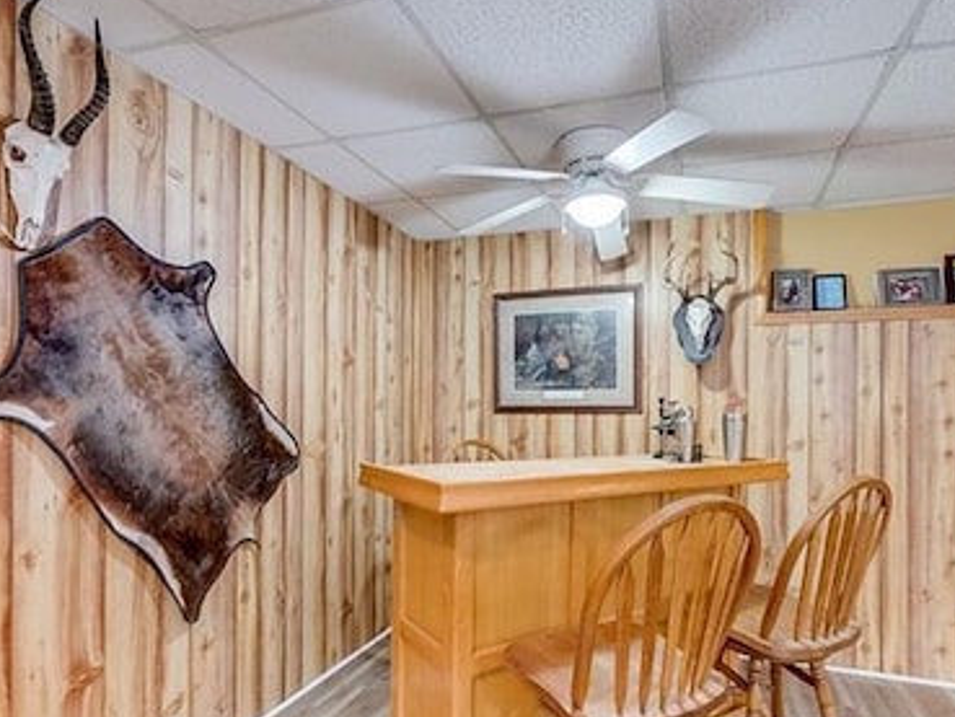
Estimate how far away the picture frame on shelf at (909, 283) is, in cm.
327.9
